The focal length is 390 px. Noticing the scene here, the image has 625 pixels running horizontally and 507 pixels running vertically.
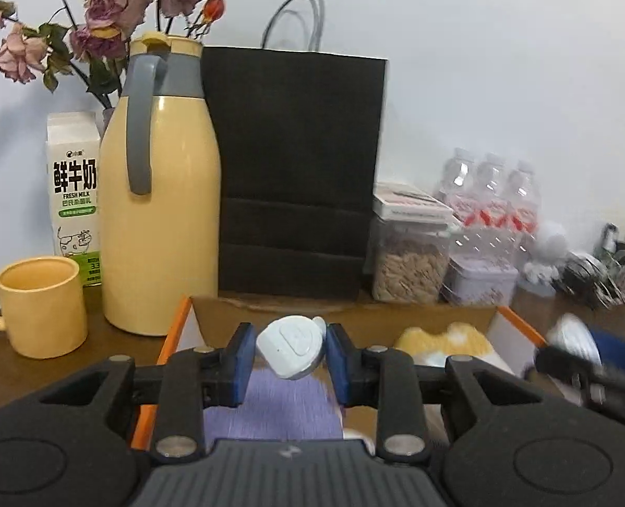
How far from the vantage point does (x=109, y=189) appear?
34.1cm

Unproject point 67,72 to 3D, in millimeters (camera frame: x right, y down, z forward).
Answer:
(-312, -231, 386)

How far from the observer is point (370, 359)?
0.362 ft

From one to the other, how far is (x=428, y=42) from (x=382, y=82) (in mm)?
182

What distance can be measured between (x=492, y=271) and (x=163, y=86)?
1.608 ft

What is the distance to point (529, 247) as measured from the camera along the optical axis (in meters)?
0.618

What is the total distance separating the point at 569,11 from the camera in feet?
1.687

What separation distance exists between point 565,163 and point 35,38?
2.839ft

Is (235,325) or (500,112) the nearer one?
(235,325)

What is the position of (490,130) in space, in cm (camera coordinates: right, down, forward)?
(30.5, -20.5, 59.0)

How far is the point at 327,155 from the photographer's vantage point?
482 mm

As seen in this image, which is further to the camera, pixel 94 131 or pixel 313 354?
pixel 94 131

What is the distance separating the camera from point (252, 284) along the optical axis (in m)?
0.524

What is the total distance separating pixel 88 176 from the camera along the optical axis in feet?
1.394

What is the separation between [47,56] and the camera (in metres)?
0.357

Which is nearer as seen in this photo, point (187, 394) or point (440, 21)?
point (187, 394)

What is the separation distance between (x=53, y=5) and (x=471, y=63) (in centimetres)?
73.1

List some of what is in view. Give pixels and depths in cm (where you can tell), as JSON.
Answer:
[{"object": "yellow mug", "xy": [44, 306], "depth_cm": 29.6}, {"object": "black paper bag", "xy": [294, 171], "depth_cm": 48.9}, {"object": "purple cloth", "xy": [284, 405], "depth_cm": 24.6}, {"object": "milk carton", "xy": [75, 197], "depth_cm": 42.1}, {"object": "open cardboard box", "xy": [177, 343]}, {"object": "yellow jug", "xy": [161, 223], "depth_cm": 35.3}]
